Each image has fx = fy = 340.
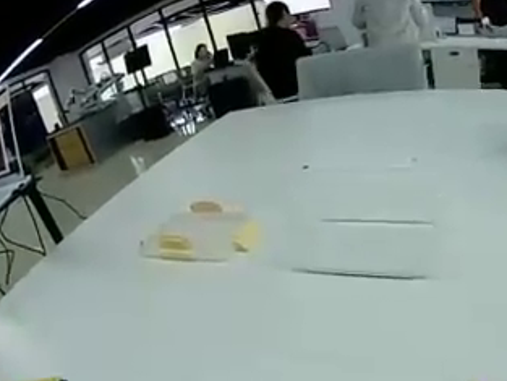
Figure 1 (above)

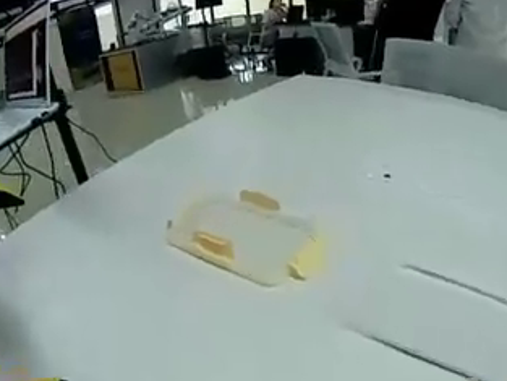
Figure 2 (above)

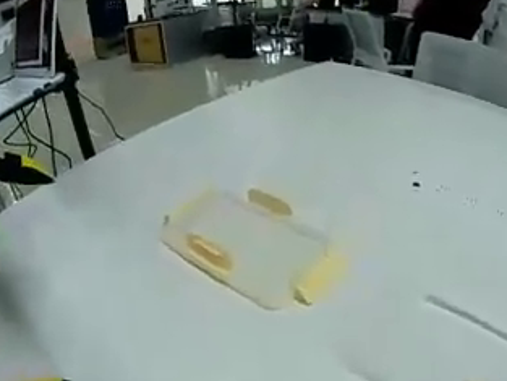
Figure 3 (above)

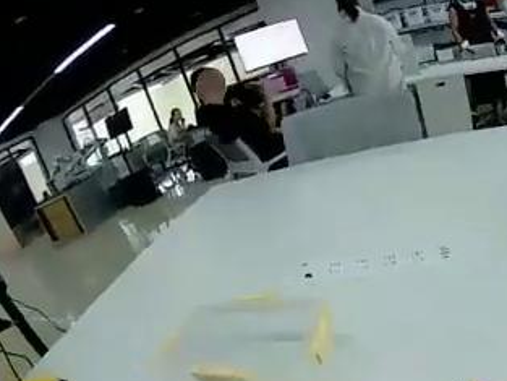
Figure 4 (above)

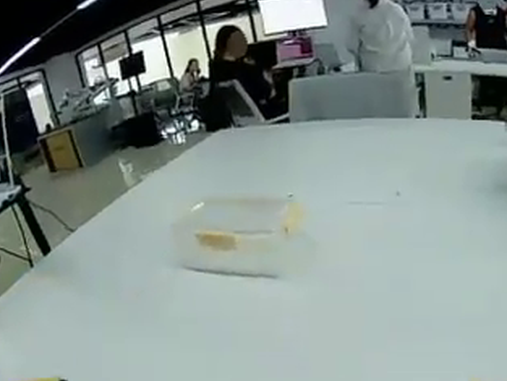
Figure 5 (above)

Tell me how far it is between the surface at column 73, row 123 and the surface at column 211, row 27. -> Around 288.1 cm
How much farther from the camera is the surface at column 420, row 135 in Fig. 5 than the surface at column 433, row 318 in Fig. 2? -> 61.9 cm
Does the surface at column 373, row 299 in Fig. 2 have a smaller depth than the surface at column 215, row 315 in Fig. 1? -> Yes
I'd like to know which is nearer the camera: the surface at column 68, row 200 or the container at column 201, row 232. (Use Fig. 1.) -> The container at column 201, row 232
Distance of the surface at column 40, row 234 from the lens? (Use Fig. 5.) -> Around 91.3 cm
